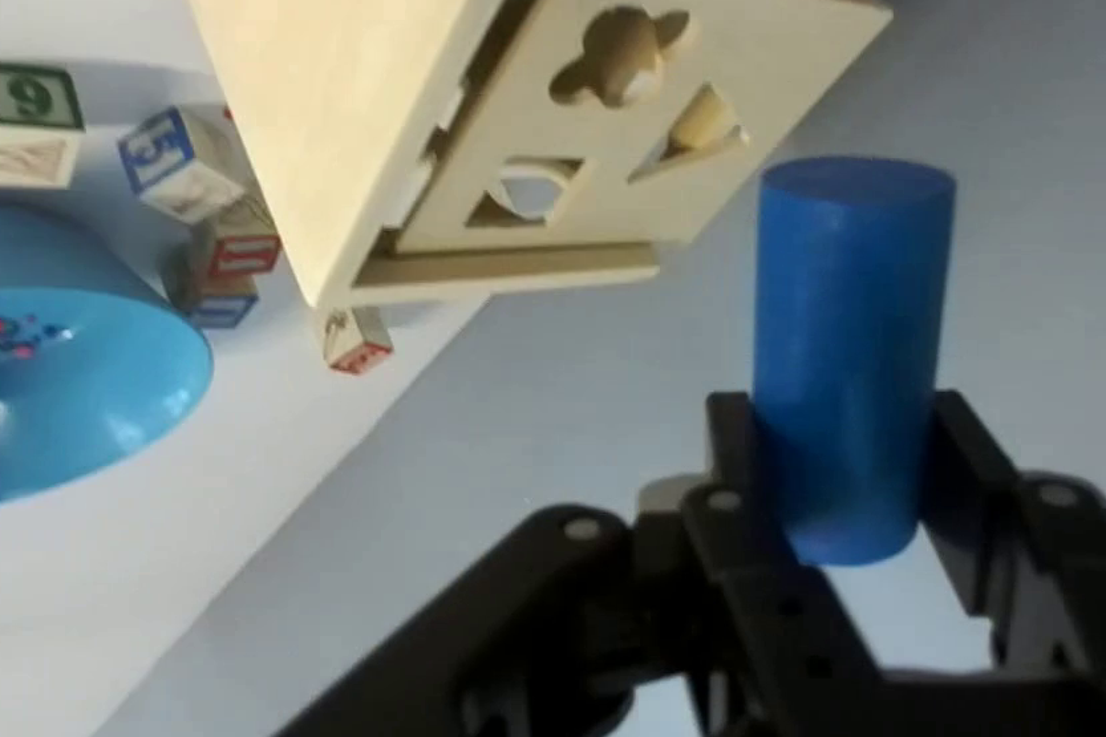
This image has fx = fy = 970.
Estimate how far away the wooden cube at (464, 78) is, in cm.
31.8
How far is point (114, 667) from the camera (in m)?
0.92
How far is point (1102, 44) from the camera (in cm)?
41.6
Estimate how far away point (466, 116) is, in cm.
26.8
